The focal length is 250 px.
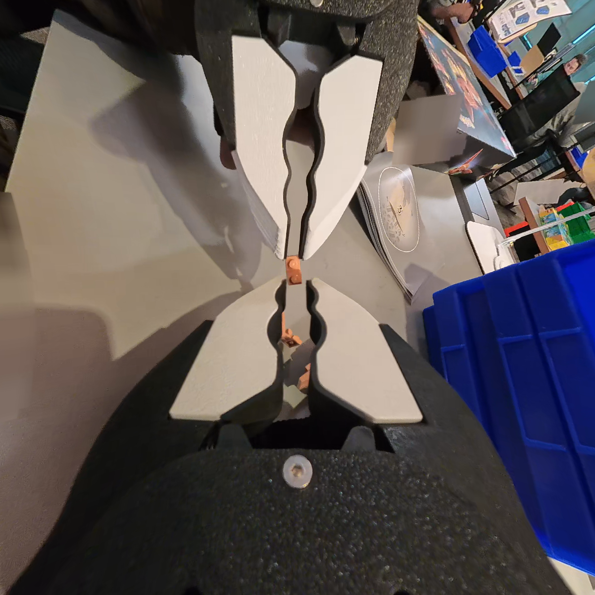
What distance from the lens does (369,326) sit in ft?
0.31

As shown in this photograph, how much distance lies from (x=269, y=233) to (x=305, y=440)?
143 mm

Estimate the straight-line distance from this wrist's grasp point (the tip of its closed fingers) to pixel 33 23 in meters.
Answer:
0.29

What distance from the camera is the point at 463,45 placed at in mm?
1704

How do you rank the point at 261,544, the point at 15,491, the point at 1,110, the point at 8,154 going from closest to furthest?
the point at 261,544
the point at 15,491
the point at 8,154
the point at 1,110

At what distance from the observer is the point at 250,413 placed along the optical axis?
0.07 metres

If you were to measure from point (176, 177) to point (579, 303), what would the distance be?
0.31m

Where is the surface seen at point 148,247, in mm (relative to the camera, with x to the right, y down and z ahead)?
(-97, -33, 163)

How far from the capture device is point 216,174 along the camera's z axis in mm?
208

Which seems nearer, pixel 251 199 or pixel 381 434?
pixel 381 434

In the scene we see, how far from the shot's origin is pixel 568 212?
1.51 meters

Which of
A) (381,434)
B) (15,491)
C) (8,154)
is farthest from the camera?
(8,154)

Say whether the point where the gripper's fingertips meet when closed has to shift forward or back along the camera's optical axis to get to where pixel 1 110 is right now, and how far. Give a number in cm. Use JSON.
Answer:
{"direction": "forward", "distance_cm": 9.1}

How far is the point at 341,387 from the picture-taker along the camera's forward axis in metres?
0.07

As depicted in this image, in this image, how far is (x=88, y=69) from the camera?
0.585 feet

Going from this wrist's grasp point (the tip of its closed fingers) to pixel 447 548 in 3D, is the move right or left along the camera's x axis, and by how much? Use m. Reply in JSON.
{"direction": "right", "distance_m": 0.025}

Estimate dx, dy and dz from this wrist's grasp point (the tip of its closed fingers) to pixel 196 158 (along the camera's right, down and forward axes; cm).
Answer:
(-8.2, -10.5, 5.9)

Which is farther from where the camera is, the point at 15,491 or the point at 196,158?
the point at 196,158

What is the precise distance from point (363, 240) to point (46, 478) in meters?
0.29

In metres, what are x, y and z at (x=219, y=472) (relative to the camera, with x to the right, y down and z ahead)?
(-0.015, 0.034, 0.049)

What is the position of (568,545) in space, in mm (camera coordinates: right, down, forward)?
(167, 153, 154)

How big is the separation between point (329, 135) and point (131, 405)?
0.13 meters

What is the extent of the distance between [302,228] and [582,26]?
760.2 cm

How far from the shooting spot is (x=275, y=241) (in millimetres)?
131

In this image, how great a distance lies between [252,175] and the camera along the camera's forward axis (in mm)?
116

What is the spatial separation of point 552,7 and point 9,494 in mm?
3464

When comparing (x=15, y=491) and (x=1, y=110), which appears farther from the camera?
(x=1, y=110)
